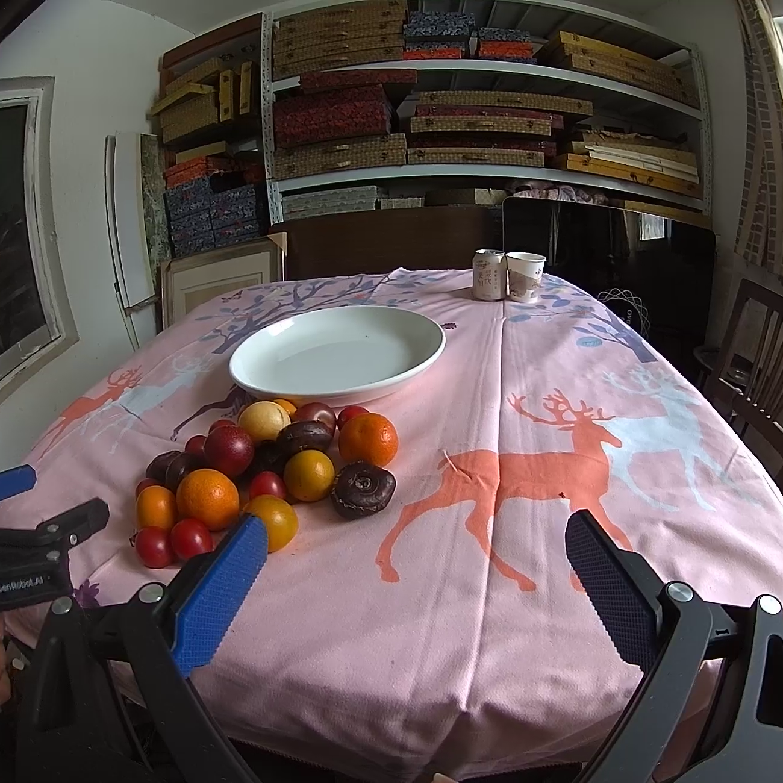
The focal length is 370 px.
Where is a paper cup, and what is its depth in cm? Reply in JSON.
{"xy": [524, 267], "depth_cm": 59.9}
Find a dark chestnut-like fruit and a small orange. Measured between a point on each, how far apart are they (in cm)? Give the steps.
Dark chestnut-like fruit: at (364, 488), depth ≈ 24.6 cm
Small orange: at (371, 438), depth ≈ 26.9 cm
Gap in the image plane ≈ 3.2 cm
Depth gap = 26.9 - 24.6 = 2.3 cm
Total distance = √(gap in the image plane² + depth gap²) = √(3.2² + 2.3²) = 3.9 cm
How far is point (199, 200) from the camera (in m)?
1.30
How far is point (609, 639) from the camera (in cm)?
14.6
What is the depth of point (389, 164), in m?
1.18
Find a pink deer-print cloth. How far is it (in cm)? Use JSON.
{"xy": [431, 634], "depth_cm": 16.0}
